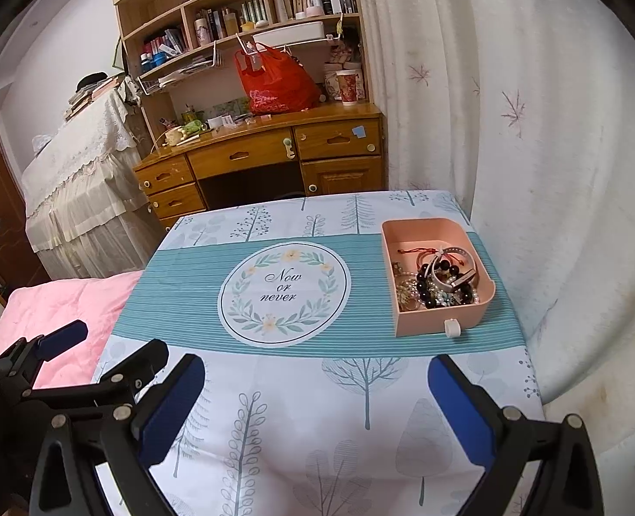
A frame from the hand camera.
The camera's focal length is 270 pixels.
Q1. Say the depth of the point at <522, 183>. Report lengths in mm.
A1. 247 mm

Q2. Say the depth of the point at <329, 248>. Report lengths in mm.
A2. 442 mm

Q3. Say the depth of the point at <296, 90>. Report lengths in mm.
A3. 998 mm

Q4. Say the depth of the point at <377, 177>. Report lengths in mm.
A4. 1076 mm

